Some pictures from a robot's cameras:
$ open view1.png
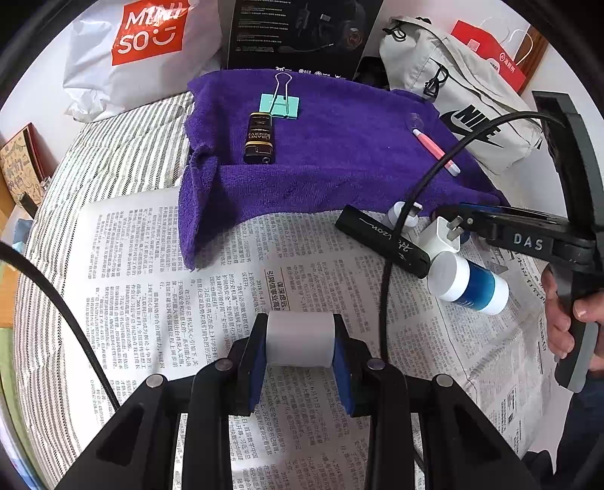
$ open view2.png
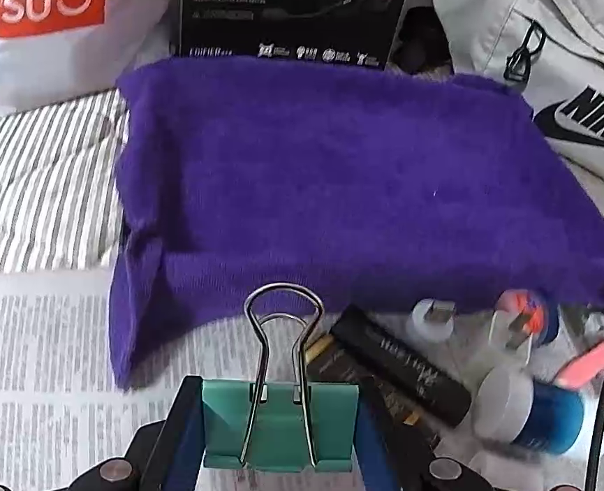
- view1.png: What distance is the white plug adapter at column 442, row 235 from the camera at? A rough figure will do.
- The camera sees the white plug adapter at column 442, row 235 at a depth of 150mm.
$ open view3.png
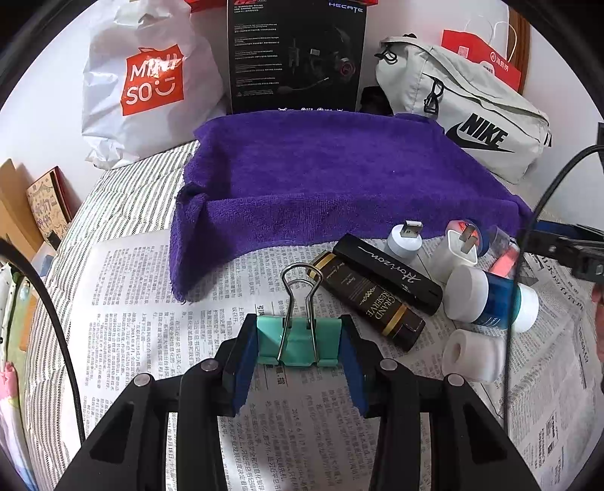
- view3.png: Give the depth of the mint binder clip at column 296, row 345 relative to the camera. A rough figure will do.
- Measured from the camera, the mint binder clip at column 296, row 345 is 106mm away.
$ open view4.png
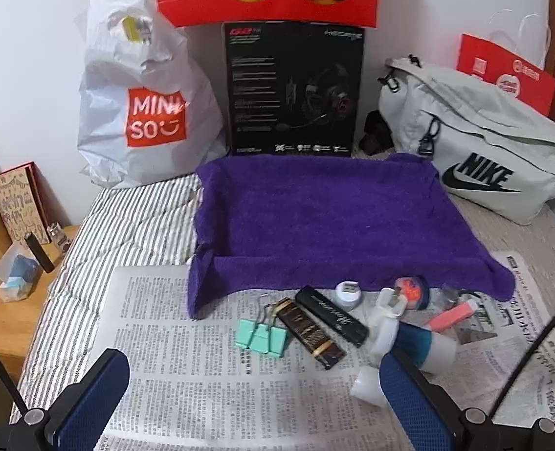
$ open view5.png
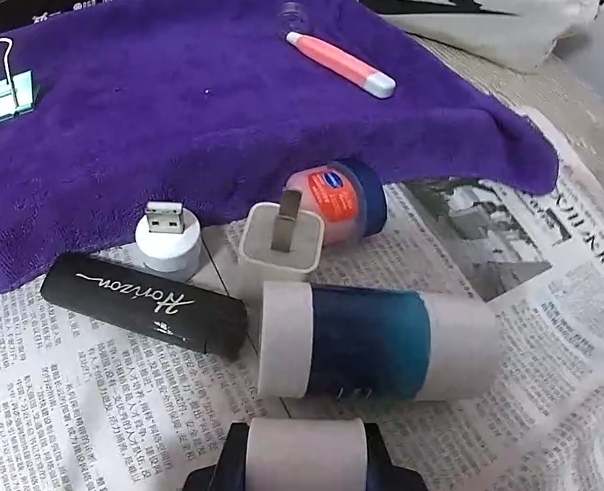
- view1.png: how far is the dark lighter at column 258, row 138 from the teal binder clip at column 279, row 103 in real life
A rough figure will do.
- The distance separating the teal binder clip at column 279, row 103 and the dark lighter at column 258, row 138 is roughly 72mm.
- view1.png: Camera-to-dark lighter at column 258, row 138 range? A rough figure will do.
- The camera is separated from the dark lighter at column 258, row 138 by 175mm.
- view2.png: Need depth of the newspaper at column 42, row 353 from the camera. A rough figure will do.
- The estimated depth of the newspaper at column 42, row 353 from the camera is 173mm.
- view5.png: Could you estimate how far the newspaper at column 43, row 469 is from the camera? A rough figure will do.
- The distance between the lens and the newspaper at column 43, row 469 is 99mm.
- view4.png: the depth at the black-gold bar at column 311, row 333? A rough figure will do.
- The black-gold bar at column 311, row 333 sits 251mm from the camera.
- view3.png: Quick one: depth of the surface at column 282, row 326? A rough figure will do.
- The picture puts the surface at column 282, row 326 at a depth of 107mm.
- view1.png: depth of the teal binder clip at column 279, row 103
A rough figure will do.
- Along the camera's viewing axis, the teal binder clip at column 279, row 103 is 206mm out.
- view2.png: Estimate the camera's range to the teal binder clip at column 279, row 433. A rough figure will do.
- The scene depth at the teal binder clip at column 279, row 433 is 101mm.
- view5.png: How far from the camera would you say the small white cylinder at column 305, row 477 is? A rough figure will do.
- From the look of it, the small white cylinder at column 305, row 477 is 90mm from the camera.
